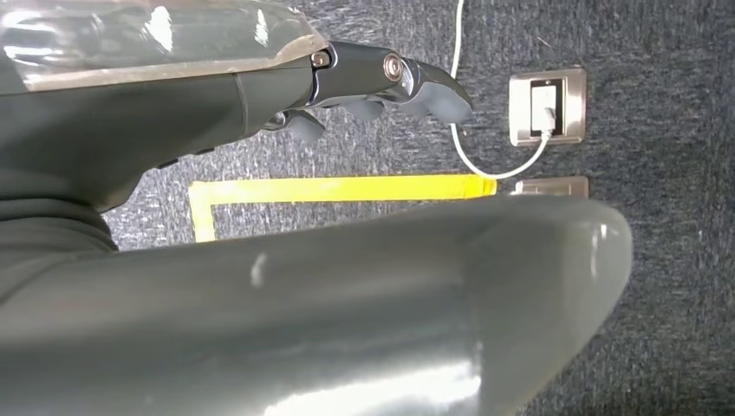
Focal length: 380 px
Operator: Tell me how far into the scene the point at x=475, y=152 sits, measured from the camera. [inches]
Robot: 28.1
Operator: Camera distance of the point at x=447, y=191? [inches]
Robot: 28.1
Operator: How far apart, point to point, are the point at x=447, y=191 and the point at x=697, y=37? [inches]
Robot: 19.6
